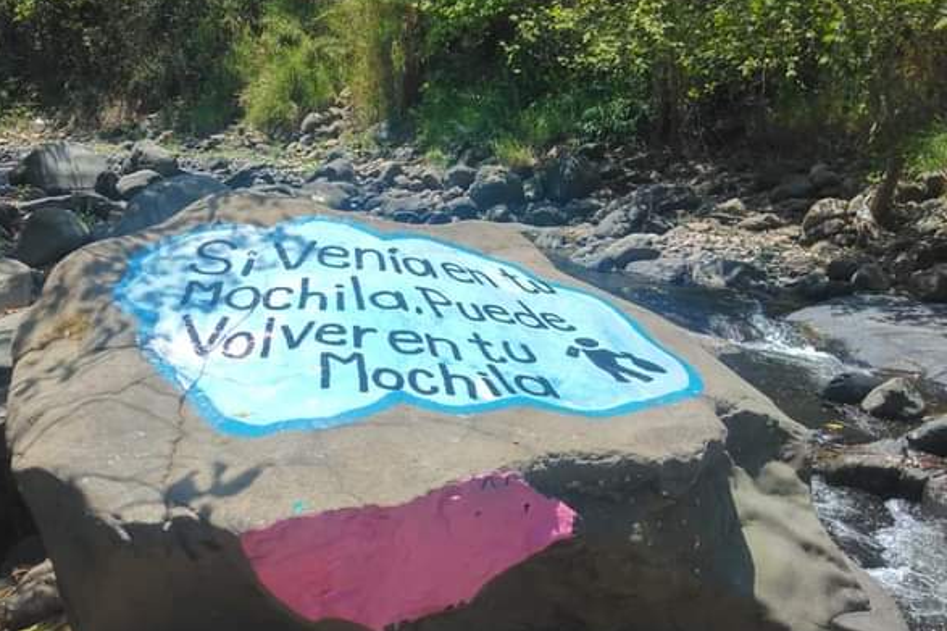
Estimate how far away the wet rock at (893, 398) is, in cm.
559.8
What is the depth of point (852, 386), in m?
5.875
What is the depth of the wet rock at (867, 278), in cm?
742.4
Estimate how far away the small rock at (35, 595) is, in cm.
335.4
